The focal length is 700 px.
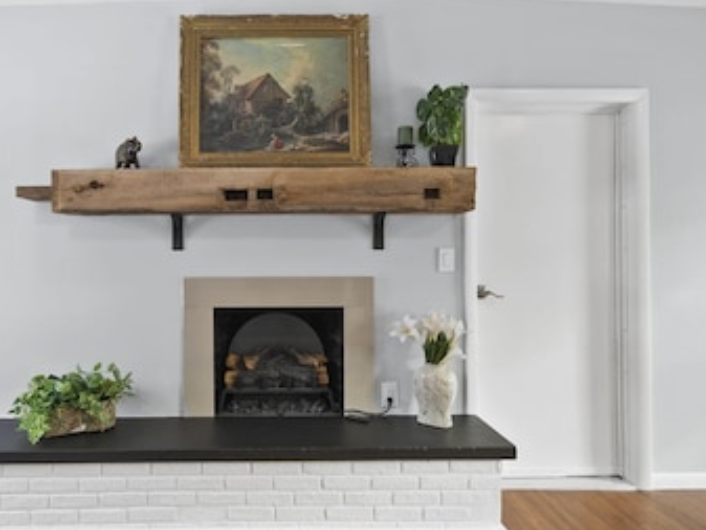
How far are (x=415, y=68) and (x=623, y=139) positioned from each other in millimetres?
1104

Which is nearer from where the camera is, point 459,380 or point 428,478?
point 428,478

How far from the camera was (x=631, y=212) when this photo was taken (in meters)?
3.60

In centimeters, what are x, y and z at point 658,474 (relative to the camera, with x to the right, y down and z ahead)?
(147, 102, 361)

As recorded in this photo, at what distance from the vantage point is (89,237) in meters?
3.29

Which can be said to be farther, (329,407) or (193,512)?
(329,407)

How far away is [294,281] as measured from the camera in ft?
11.1

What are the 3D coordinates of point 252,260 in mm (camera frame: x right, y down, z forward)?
(-495, -21, 3380)

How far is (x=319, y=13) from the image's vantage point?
3.38 m

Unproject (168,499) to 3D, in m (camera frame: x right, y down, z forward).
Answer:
(-0.76, 0.96, 2.83)

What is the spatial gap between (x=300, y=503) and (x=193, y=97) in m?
1.89

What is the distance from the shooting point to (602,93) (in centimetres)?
354

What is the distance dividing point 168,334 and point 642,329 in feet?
7.50

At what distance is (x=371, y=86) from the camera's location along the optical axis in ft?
11.2

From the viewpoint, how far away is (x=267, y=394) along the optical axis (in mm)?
3454

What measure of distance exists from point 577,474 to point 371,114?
81.6 inches

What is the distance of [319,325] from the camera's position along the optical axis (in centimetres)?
351

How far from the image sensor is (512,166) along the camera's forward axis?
11.8 feet

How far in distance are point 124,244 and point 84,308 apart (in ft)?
1.21

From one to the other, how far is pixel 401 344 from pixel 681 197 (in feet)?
5.09
